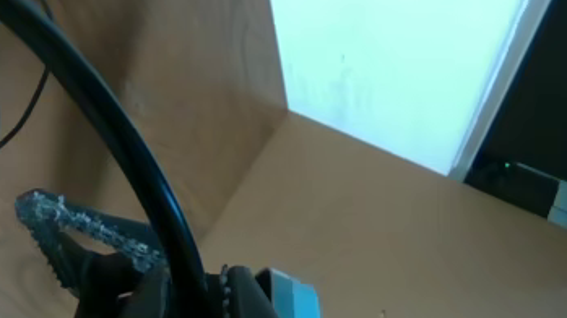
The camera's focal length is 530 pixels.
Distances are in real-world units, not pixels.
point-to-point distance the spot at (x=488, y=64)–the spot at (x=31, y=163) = 61.5 cm.
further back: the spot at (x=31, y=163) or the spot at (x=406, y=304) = The spot at (x=406, y=304).
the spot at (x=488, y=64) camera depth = 77.4 cm.
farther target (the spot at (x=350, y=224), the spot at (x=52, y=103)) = The spot at (x=350, y=224).
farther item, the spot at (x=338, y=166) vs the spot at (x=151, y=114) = The spot at (x=338, y=166).
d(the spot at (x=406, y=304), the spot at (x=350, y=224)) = 17.0 cm.
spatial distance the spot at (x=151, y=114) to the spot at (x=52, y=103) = 19.2 cm.
